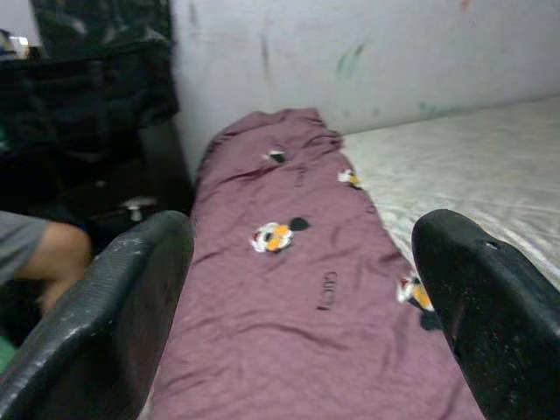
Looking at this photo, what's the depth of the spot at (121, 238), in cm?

7.5 cm

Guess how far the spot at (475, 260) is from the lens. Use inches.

2.8 in

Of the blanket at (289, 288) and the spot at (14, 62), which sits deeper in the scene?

the spot at (14, 62)

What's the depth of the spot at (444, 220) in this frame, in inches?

3.6 in

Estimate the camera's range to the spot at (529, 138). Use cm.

105.8 cm

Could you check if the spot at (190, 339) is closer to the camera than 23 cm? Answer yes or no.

no

